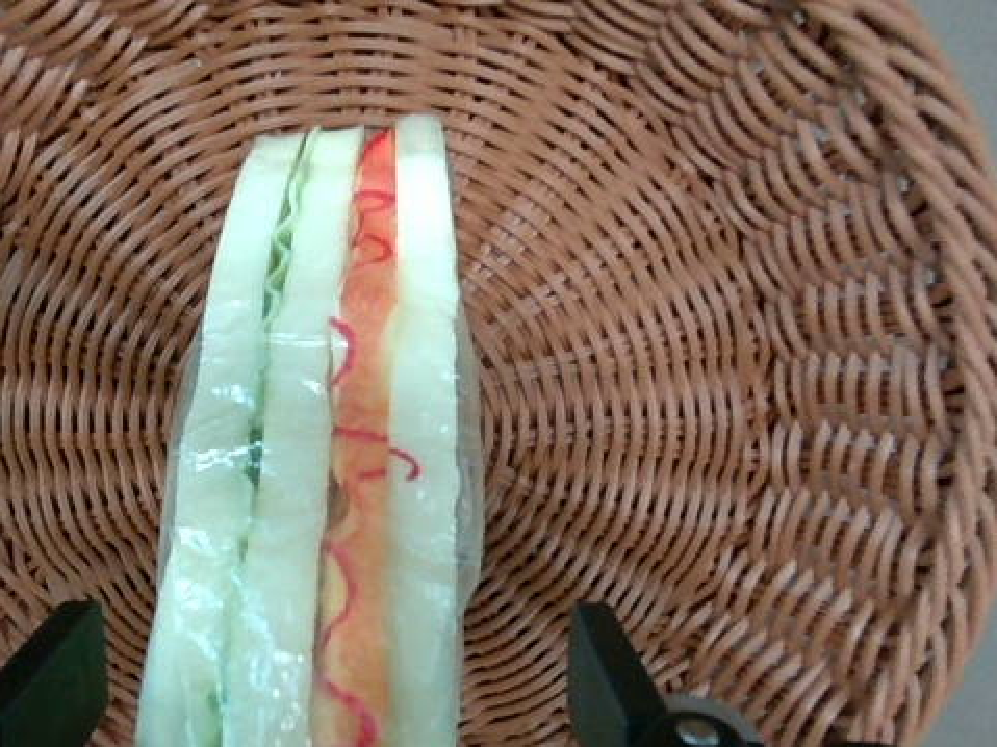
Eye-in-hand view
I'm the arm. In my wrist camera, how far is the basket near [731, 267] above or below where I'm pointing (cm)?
Up: 6.8 centimetres.
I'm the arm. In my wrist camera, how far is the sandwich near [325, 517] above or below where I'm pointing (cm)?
Up: 3.1 centimetres.
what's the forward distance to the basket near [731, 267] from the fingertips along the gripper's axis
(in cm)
6.1 centimetres.
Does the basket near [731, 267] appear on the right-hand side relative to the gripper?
Yes.
